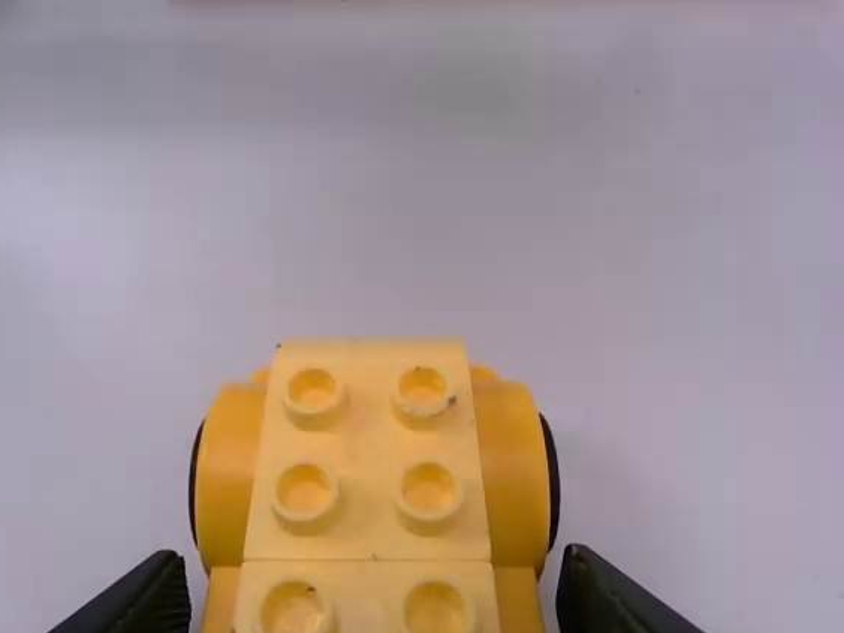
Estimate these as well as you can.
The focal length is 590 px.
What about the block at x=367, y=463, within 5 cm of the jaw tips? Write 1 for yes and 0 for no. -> 1
